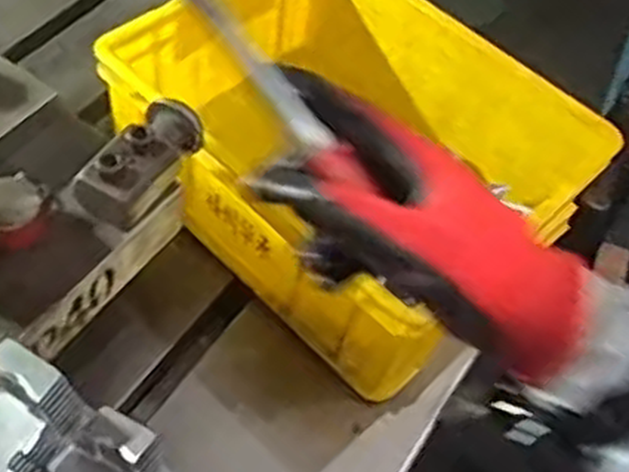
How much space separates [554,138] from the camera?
71.6 centimetres

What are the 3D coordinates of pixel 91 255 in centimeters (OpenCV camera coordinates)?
(-14.3, 1.1, 53.7)

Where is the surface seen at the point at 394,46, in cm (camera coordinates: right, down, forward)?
(7.1, -17.5, 78.4)

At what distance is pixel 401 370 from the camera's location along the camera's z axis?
645 mm

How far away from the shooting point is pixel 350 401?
0.646 meters

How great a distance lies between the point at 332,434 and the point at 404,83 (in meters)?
0.337

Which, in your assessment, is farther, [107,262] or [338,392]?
[338,392]

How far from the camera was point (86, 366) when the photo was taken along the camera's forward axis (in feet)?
2.155

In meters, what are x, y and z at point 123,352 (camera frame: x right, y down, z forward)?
(-0.151, 0.090, 0.666)

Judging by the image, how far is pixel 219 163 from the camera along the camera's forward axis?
1.983 feet

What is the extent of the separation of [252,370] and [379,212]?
330 mm

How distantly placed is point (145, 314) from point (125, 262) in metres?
0.115

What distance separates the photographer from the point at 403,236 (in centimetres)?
34.5

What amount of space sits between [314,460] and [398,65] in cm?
36.8

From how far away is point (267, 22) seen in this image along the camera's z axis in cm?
80.6

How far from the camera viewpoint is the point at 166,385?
681 millimetres

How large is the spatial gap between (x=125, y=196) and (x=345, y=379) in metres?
0.226

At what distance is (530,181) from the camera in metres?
0.757

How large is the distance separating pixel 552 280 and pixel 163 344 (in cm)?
39.1
